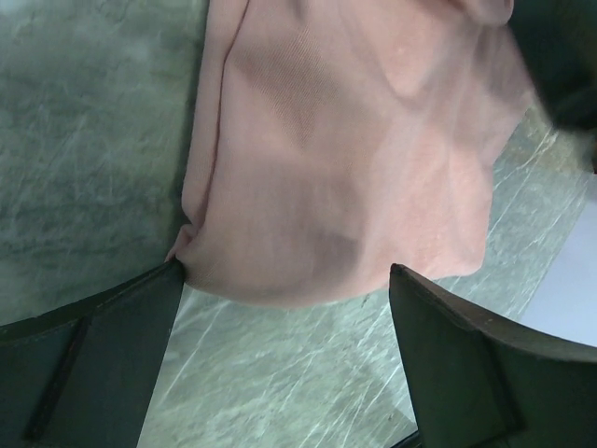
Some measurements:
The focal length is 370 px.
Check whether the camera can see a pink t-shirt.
Yes.
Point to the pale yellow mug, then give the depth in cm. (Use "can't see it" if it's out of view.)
can't see it
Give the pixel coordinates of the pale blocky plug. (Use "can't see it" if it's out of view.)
can't see it
